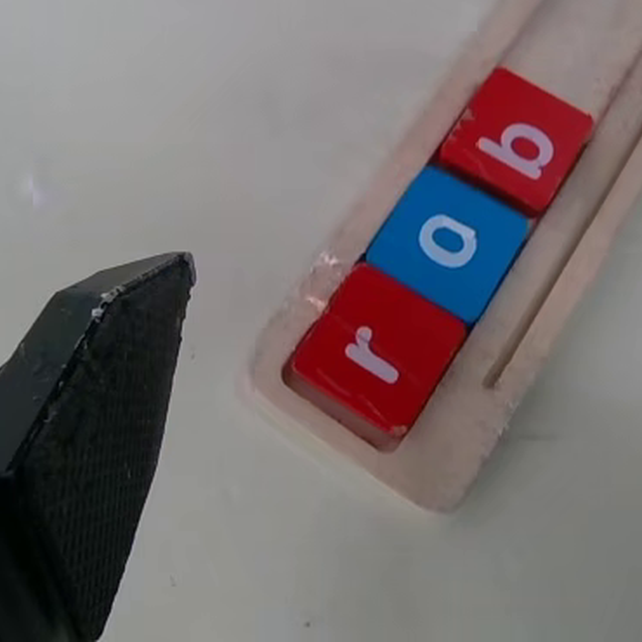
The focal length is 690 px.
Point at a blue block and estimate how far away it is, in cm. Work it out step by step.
Pixel: (448, 242)
Endpoints: (395, 210), (504, 274)
Size in pixels = √((504 − 395)² + (274 − 210)²) = 126 px
Real size ≈ 3.1 cm
Depth = focal length × real size ÷ size in pixels = 690 × 3.1 ÷ 126 = 17.0 cm
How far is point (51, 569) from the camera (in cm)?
6.2
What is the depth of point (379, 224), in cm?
17.2
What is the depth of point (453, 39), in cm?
19.6
